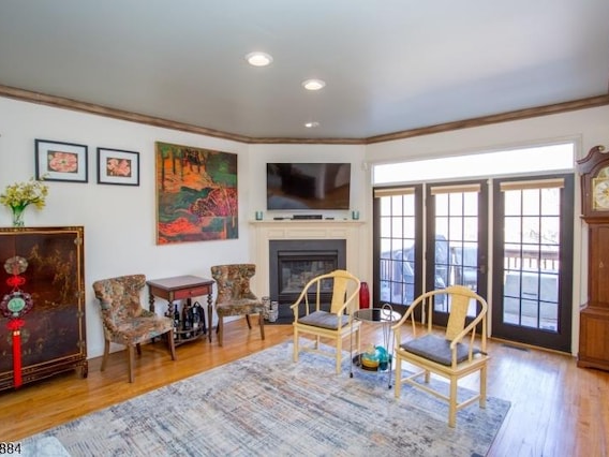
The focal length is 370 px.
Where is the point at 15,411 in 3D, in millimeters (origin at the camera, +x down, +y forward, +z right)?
(1450, 2960, -2290)

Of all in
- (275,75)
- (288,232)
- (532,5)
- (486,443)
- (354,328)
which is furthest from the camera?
(288,232)

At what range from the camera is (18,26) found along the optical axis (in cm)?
234

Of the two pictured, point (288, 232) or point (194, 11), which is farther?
point (288, 232)

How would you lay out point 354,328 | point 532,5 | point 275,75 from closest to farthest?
point 532,5, point 275,75, point 354,328

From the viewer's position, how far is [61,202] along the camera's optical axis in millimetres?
3792

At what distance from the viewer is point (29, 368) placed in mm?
3223

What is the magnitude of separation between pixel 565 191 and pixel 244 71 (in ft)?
11.7

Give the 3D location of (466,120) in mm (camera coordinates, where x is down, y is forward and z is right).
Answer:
(-1331, 4560, 2008)

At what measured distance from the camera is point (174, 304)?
457 centimetres

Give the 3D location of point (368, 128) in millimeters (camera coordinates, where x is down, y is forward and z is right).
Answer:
(-1333, 4918, 850)

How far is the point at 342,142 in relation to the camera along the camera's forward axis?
557cm

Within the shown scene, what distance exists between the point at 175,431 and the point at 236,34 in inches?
109

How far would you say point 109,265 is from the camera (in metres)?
4.15

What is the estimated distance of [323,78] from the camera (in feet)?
10.4

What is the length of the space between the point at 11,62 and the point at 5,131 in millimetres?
844

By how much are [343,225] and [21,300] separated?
384cm

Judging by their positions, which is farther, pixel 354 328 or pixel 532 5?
pixel 354 328

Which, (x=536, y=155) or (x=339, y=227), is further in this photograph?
(x=339, y=227)

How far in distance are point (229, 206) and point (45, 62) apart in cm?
278

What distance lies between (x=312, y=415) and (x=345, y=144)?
3.89 metres

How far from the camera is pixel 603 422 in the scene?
272cm

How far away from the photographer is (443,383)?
336 centimetres
